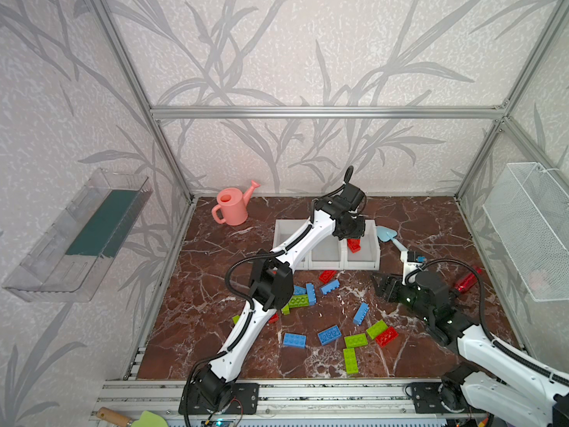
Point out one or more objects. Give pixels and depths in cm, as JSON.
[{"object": "blue lego", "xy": [335, 284], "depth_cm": 93.6}, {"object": "blue lego right tilted", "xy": [363, 310], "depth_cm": 87.8}, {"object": "blue lego", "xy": [290, 340], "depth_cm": 83.5}, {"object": "red lego near bin", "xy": [326, 276], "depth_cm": 95.6}, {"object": "blue lego", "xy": [326, 336], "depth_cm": 83.7}, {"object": "blue lego upright", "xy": [310, 288], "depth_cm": 93.7}]
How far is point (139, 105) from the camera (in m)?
0.915
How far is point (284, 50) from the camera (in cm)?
83.9
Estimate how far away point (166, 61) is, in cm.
85.1
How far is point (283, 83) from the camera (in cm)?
90.6
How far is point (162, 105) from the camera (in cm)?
95.1
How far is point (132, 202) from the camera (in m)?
0.707
